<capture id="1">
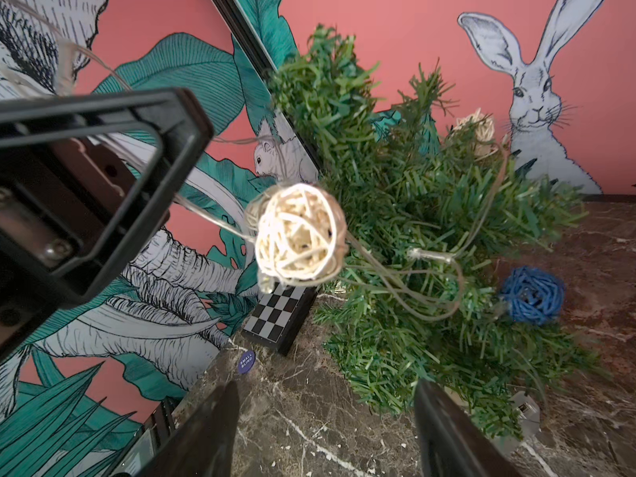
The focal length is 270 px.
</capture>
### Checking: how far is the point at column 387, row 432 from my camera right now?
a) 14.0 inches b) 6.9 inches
a)

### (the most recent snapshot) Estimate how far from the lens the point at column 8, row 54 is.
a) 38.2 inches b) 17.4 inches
b)

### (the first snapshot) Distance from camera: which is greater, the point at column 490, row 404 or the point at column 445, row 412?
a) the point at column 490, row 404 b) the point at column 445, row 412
a)

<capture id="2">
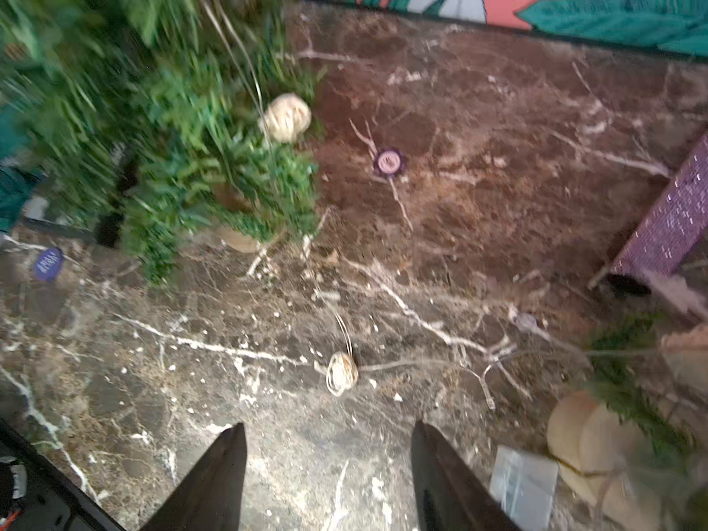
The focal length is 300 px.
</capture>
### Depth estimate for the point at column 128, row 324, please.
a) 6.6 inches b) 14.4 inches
b)

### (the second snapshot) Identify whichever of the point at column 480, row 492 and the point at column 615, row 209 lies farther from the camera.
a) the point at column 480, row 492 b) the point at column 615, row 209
b)

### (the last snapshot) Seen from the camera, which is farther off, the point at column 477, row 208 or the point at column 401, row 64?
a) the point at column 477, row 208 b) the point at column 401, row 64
b)

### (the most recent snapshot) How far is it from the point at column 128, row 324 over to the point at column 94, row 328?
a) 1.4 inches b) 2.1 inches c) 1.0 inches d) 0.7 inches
b)

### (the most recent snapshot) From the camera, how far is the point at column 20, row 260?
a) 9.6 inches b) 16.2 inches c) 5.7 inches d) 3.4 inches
b)

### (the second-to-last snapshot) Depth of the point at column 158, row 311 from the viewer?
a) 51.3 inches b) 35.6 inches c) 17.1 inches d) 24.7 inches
d)

